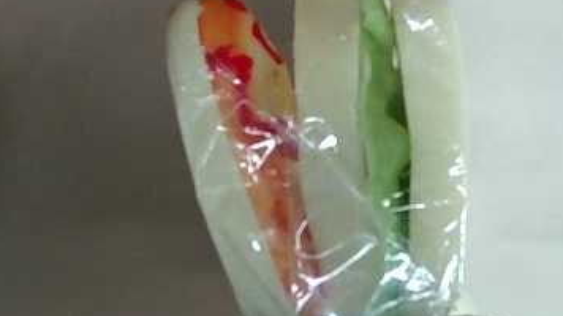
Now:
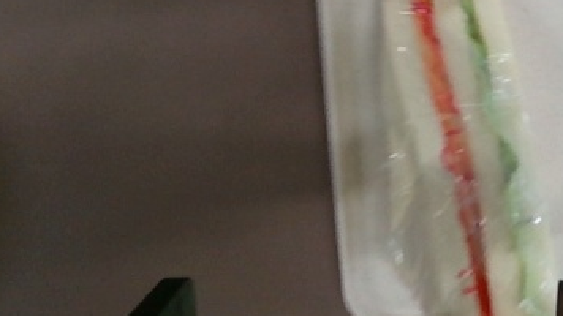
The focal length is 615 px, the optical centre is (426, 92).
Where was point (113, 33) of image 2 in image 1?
out of view
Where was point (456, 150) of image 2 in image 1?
moved
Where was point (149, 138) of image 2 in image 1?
[153, 106]
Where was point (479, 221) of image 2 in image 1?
moved
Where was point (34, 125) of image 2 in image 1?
[31, 76]
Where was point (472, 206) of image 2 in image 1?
moved
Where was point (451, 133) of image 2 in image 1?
moved
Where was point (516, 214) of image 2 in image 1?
moved
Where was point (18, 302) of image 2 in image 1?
out of view
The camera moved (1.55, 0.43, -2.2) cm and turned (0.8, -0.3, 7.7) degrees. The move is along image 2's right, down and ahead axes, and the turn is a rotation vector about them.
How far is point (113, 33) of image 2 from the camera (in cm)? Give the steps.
Match in image 1: out of view, so can't triangulate
Depth by eye ≈ 27.6 cm
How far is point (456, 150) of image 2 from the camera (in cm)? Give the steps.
Match in image 1: it moved, so can't triangulate
Depth by eye ≈ 23.1 cm
